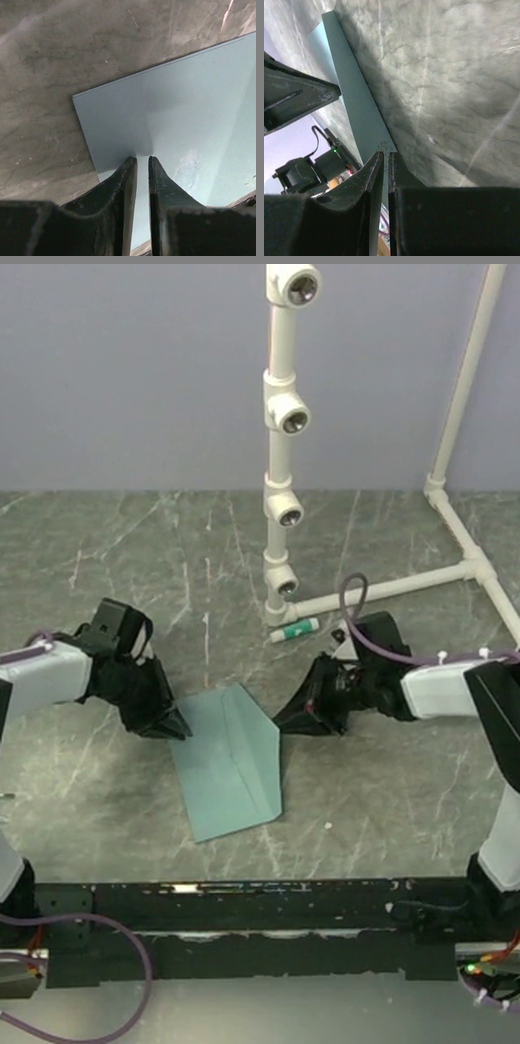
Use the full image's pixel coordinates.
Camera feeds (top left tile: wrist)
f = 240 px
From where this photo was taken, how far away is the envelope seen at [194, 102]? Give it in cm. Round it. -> 14cm
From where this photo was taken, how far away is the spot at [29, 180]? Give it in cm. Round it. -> 12cm
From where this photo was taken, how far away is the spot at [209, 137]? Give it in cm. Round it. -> 18cm
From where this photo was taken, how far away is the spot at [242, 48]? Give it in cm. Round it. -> 13cm
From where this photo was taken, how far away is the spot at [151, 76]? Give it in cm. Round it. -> 11cm
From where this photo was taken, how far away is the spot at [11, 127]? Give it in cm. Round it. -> 10cm
